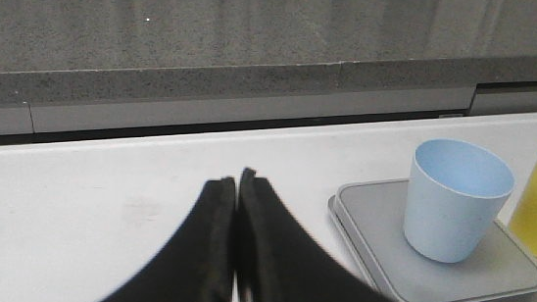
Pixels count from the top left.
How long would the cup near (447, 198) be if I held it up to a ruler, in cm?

9.9

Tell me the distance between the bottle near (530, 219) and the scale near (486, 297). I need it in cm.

13.5

